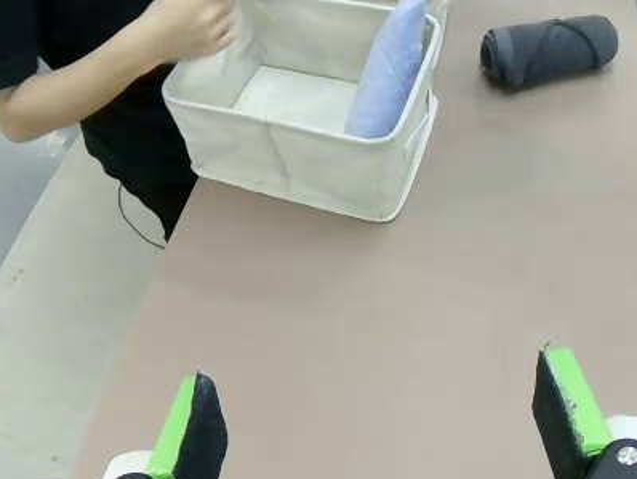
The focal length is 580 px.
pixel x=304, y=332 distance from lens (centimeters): 61.8
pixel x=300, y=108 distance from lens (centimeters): 77.5
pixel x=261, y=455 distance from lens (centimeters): 55.4
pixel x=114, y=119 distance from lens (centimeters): 82.3
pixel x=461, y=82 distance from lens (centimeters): 77.9
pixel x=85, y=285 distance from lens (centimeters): 169.0
